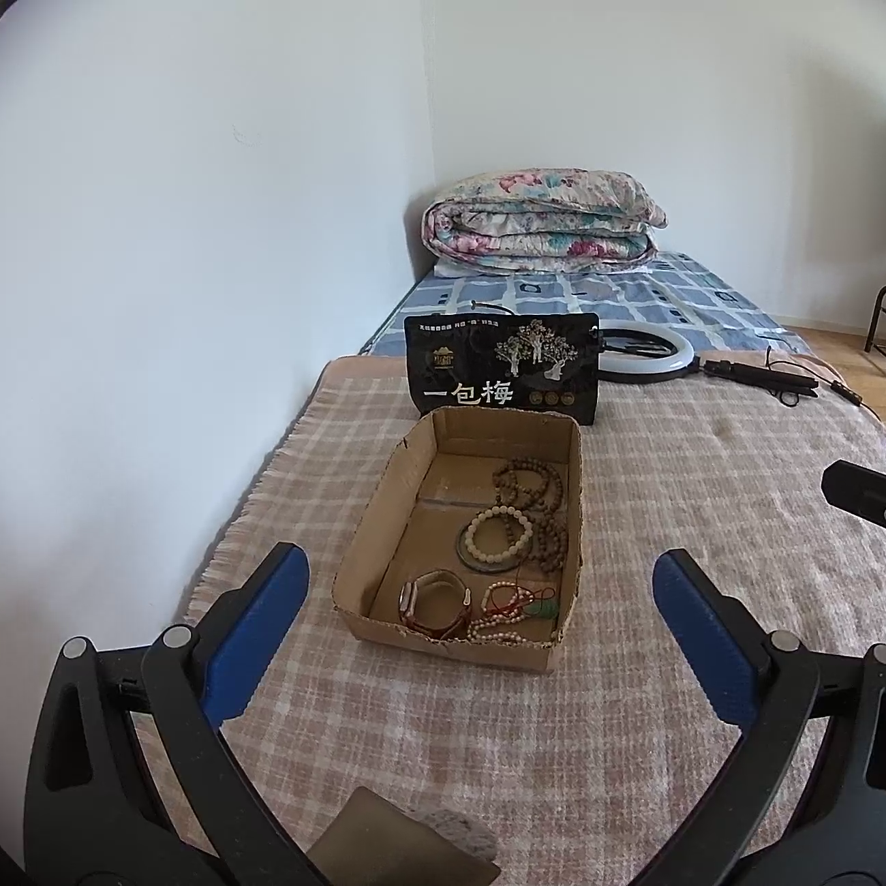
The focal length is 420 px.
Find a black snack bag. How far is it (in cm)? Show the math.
Pixel: (518, 361)
Edge pixels: (406, 367), (597, 369)
Span in pixels = √((597 - 406)² + (369 - 367)²) = 191 px
Actual span ≈ 23.0 cm
Distance from the camera = focal length × actual span / span in pixels = 420 × 23.0 / 191 = 50.6 cm
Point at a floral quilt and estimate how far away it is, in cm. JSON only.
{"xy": [529, 219], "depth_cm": 111.2}
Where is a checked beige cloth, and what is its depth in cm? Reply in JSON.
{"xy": [583, 764], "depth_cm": 20.7}
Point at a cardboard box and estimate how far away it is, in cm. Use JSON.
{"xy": [435, 484], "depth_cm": 44.0}
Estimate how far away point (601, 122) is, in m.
1.26
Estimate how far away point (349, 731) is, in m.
0.24
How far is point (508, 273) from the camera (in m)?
1.19
